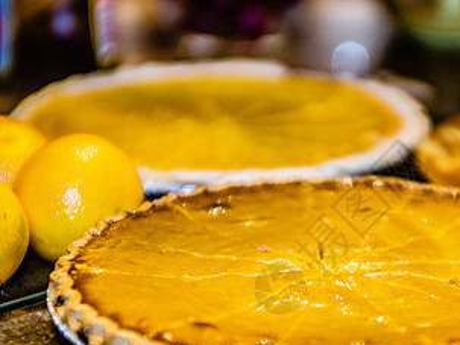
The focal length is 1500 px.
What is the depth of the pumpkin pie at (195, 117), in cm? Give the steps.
Opposite edges: (47, 136), (416, 99)
Actual size ≈ 22.5 cm
Size in pixels = √((416 − 47)² + (136 − 99)²) = 371 px
Depth = focal length × actual size / size in pixels = 1500 × 22.5 / 371 = 91.0 cm
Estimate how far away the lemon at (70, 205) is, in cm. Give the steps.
Opposite edges: (30, 242), (137, 171)
Actual size ≈ 6.2 cm
Size in pixels = √((137 − 30)² + (242 − 171)²) = 128 px
Depth = focal length × actual size / size in pixels = 1500 × 6.2 / 128 = 72.7 cm
